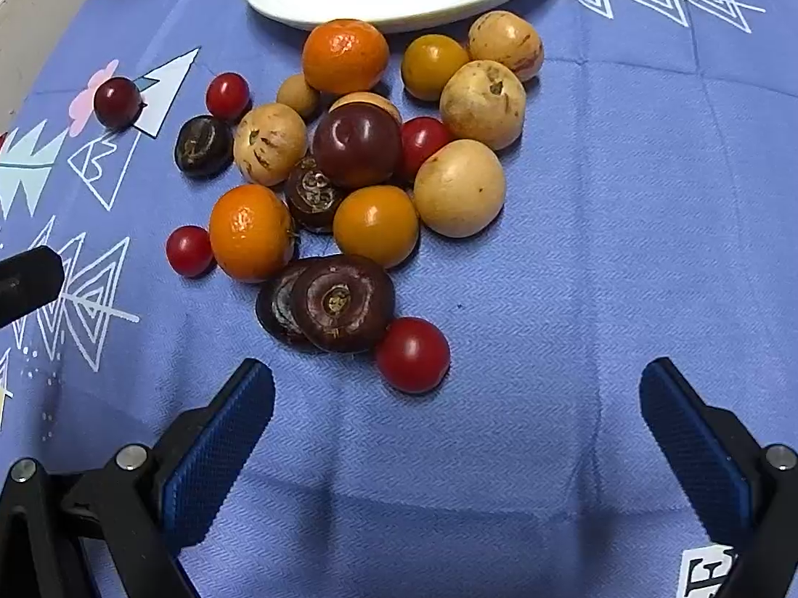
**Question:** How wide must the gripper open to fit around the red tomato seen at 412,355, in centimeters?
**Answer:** 2.9

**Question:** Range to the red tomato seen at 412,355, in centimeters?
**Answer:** 17.3

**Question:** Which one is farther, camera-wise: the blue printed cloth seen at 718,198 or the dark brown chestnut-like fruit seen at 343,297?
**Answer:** blue printed cloth

